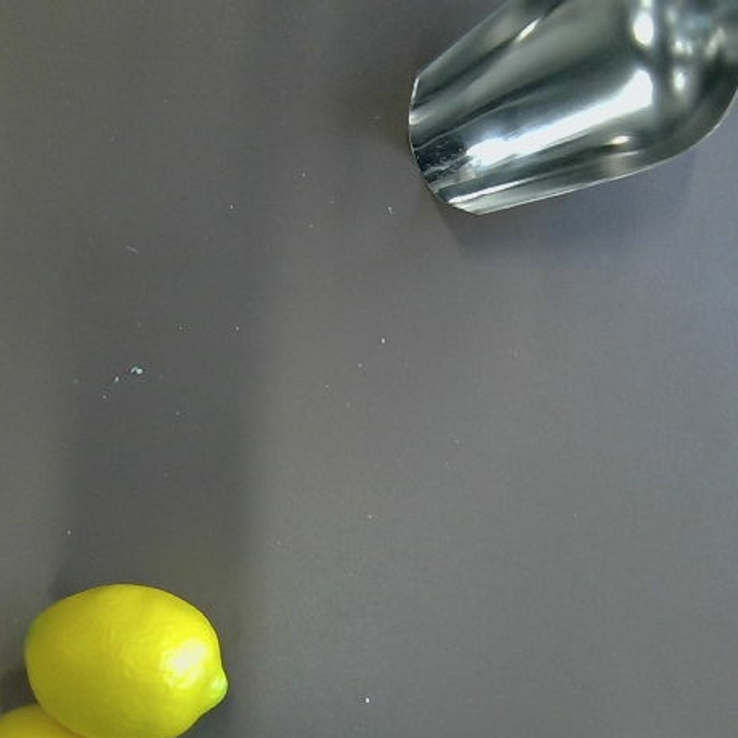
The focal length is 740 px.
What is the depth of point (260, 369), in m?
0.358
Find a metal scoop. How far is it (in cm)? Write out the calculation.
Position in the image: (578, 95)
Opposite edges: (409, 107), (729, 107)
Size in pixels = 729 - 409 = 320 px
Real size ~ 14.1 cm
Depth = focal length * real size / size in pixels = 740 * 14.1 / 320 = 32.6 cm
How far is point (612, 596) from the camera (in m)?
0.372
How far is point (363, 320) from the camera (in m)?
0.357
